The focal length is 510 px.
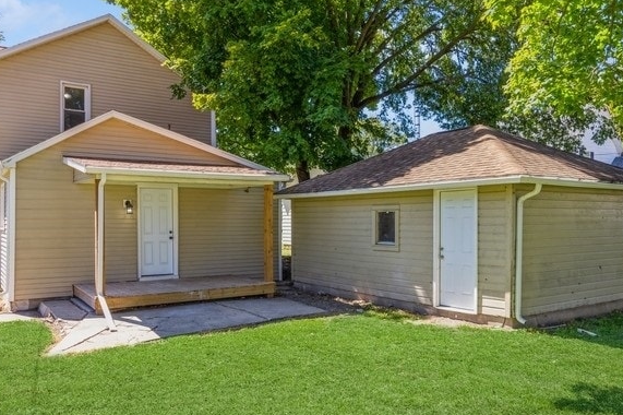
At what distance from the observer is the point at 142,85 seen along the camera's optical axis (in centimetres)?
1350

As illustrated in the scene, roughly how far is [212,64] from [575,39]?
8380 millimetres

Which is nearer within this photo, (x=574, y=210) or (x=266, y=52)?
(x=574, y=210)

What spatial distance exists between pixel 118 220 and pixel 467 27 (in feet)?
37.3

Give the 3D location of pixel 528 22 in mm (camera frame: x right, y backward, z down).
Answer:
(4068, -9652, -3469)

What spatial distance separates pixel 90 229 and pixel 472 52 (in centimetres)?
1258

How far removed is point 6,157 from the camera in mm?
11491

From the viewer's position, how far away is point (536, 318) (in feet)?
26.2

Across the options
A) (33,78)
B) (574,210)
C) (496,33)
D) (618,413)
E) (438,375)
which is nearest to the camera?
(618,413)

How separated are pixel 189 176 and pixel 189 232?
8.04 ft

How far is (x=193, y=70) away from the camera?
13.2 metres

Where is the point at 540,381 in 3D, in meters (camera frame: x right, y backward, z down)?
(2.38, -5.37, 1.81)

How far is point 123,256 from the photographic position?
10.6 metres

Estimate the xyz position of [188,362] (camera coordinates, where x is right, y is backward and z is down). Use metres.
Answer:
(-1.43, -5.88, 1.79)

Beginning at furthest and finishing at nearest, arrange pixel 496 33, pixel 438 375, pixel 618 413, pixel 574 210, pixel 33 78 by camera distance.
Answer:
pixel 496 33 → pixel 33 78 → pixel 574 210 → pixel 438 375 → pixel 618 413

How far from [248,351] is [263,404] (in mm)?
1762

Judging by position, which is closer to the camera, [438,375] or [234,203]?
[438,375]

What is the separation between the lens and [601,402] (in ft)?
15.8

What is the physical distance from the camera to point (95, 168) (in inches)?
325

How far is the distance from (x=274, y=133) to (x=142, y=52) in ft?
13.6

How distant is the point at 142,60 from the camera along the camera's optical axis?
13.5m

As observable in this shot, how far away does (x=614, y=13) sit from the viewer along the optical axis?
8.27m

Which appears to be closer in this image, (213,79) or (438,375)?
(438,375)
